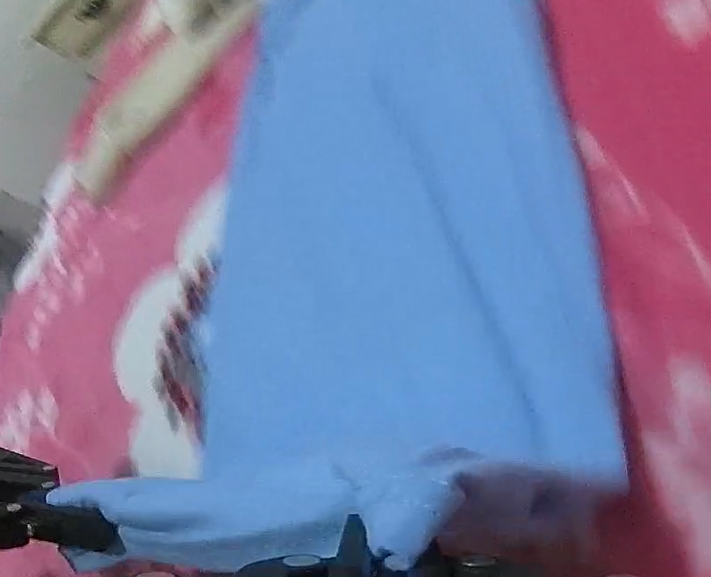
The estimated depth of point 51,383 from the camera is 21 inches.
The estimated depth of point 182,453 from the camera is 14 inches.
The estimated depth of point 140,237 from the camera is 21 inches.
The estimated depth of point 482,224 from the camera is 10 inches.
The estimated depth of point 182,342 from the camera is 16 inches.
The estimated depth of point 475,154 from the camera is 11 inches.
